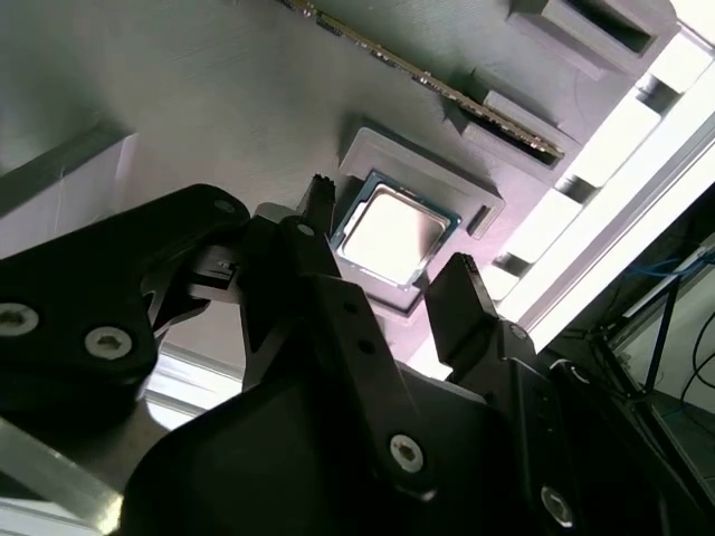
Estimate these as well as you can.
Figure out the depth difference between the spot at pixel (611, 180) and the closer spot at pixel (498, 407)
Answer: approx. 3.1 inches
The spot at pixel (171, 166) is how far from the camera?
Answer: approx. 6.3 inches
quick q: the spot at pixel (375, 16) under 3 inches from the cam?
Answer: no
how far is it the spot at pixel (498, 407) to the spot at pixel (611, 180)
Answer: approx. 4.8 inches
